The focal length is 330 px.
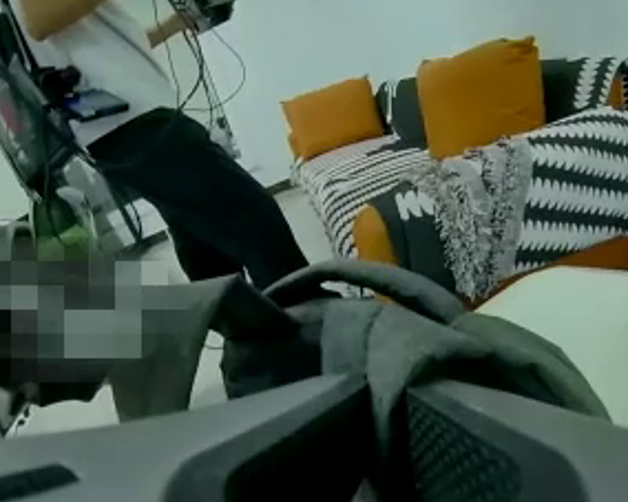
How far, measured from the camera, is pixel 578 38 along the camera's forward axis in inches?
21.00

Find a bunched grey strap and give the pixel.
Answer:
[388, 346]

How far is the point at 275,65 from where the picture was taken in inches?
82.97

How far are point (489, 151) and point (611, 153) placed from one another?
0.783ft

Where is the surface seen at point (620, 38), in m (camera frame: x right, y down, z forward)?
(0.625, -0.445, 0.430)

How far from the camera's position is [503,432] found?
66 millimetres

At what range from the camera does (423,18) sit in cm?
106.0

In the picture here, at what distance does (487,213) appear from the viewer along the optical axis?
0.418 m

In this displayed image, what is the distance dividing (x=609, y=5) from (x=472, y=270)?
66.2 centimetres

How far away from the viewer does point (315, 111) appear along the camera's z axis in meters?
1.538

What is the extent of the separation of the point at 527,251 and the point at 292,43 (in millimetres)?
2150

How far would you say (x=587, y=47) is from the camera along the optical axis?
1.717 feet

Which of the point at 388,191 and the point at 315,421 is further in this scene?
the point at 388,191

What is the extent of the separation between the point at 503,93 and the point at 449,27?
53.4 cm

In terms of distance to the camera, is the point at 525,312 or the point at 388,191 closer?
the point at 525,312

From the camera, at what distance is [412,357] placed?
103 millimetres

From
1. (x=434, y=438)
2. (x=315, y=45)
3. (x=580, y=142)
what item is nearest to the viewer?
(x=434, y=438)

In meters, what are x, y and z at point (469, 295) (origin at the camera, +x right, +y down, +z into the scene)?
(0.223, 0.068, 0.449)
